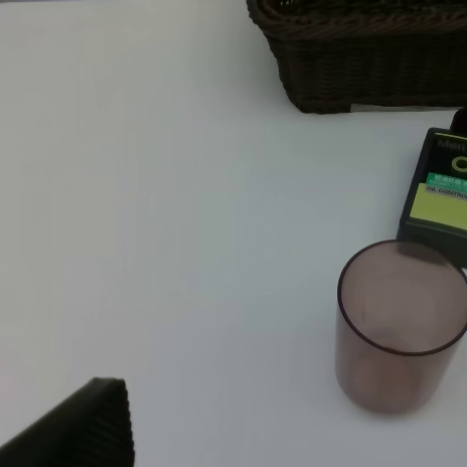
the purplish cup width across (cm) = 6.3
